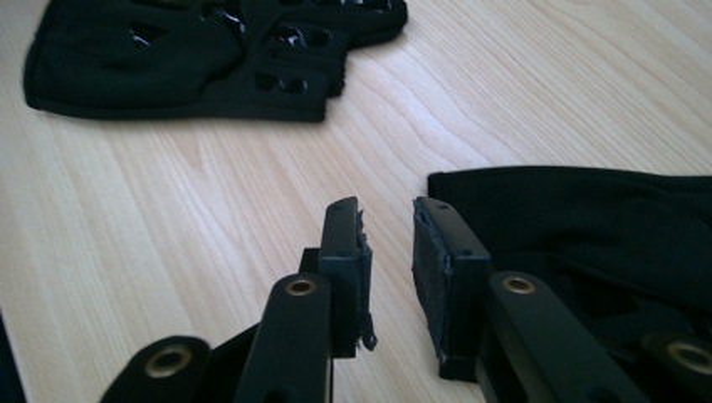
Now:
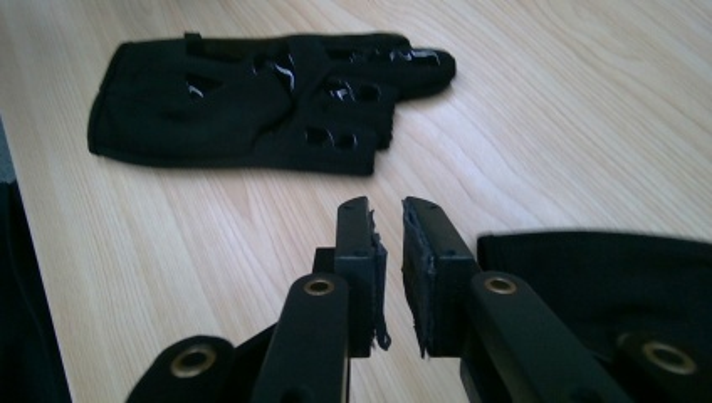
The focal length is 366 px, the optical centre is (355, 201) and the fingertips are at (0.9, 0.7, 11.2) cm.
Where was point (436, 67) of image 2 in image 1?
[387, 11]
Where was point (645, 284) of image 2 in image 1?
[586, 214]
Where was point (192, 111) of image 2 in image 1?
[136, 60]
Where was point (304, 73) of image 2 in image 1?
[254, 19]
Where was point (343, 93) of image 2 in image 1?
[294, 38]
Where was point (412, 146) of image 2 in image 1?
[365, 93]
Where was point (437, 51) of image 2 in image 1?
out of view
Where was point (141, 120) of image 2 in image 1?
[82, 69]
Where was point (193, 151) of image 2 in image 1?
[139, 100]
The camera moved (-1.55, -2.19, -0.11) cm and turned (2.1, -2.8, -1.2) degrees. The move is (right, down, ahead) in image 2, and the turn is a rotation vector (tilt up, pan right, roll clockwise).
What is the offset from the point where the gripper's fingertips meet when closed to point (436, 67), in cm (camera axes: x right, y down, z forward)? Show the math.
Same point in image 1: (387, 11)
Lens distortion: small
With the camera's turn undone = (387, 11) rotated by (-2.1, 2.8, 1.2) degrees = (408, 28)
Disparity in y = 28 - 67 = -39 px
Pixels from centre = 28 - 201 = -173 px
Depth = (focal length * move down - pixels from centre * move ahead) / disparity = (366 * (-2.19) - (-173) * (-0.11)) / (-39) = (-801.54 - 19.03) / (-39) = -820.57 / (-39) = 21.0 cm
Right of the camera = (x - centre x) * depth / focal length = (436 - 355) * 21.0 / 366 = 4.6 cm
Down from the camera = (y - centre y) * depth / focal length = (67 - 201) * 21.0 / 366 = -7.7 cm
From the fingertips = (right, down, depth) - fingertips = (4.6, -7.7, 21.0) - (0.9, 0.7, 11.2) = (3.7, -8.4, 9.8) cm
Between the fingers? no
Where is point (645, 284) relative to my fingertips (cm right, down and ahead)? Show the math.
Same point in image 1: (586, 214)
Lens distortion: small
With the camera's turn undone = (586, 214) rotated by (-2.1, 2.8, 1.2) degrees = (612, 233)
Disparity in y = 233 - 284 = -51 px
Pixels from centre = 233 - 201 = 32 px
Depth = (focal length * move down - pixels from centre * move ahead) / disparity = (366 * (-2.19) - 32 * (-0.11)) / (-51) = (-801.54 - (-3.52)) / (-51) = -798.02 / (-51) = 15.6 cm
Right of the camera ~ 12.5 cm
Down from the camera ~ 3.6 cm
From the fingertips = (right, down, depth) - fingertips = (12.5, 3.6, 15.6) - (0.9, 0.7, 11.2) = (11.6, 2.9, 4.4) cm
Between the fingers? no
